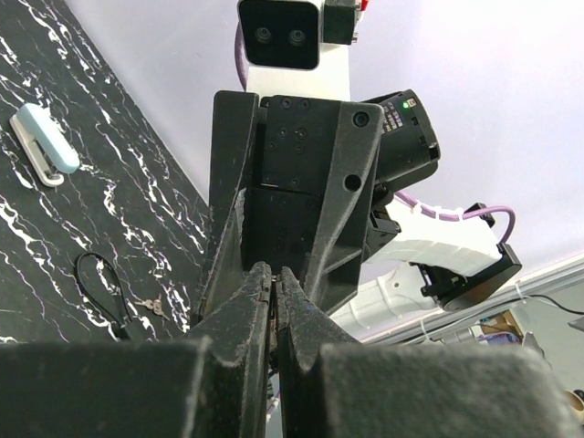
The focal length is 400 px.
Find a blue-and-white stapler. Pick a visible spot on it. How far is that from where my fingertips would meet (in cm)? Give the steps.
Where the fingertips would meet: pixel (272, 269), depth: about 14.9 cm
Blue-and-white stapler: pixel (53, 157), depth: about 49.3 cm
Ahead = object depth - fingertip depth = 49.3 - 14.9 = 34.4 cm
Right of the fingertips: about -28.1 cm
Down from the fingertips: about -10.0 cm
Distance = sqrt(ahead^2 + right^2 + down^2) = sqrt(34.4^2 + (-28.1)^2 + (-10.0)^2) = 45.5 cm
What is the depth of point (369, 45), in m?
0.697
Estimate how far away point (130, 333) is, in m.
0.511
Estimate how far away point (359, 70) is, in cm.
71.6
